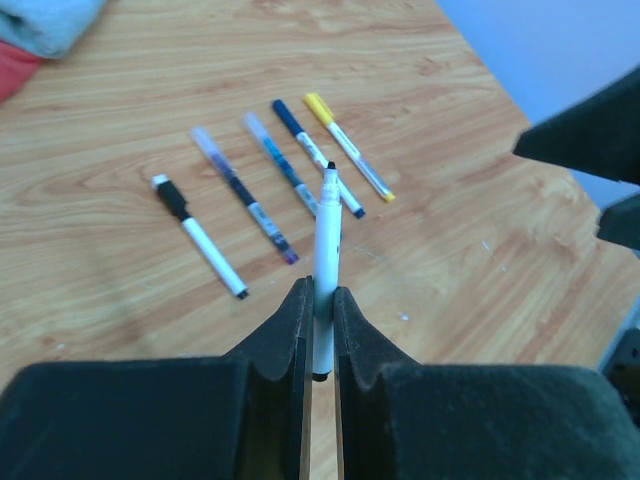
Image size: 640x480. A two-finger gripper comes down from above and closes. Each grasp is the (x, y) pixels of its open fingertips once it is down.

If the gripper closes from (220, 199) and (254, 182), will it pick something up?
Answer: Yes

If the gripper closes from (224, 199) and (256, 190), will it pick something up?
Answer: Yes

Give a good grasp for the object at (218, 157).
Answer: [[225, 203], [256, 189]]

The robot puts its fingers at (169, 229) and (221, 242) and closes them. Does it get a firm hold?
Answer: No

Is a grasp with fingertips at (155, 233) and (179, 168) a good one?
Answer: Yes

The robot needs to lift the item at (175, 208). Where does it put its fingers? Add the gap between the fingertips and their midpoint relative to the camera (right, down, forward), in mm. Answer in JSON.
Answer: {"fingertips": [[180, 249], [216, 229]], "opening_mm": 31, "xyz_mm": [-94, -3, 289]}

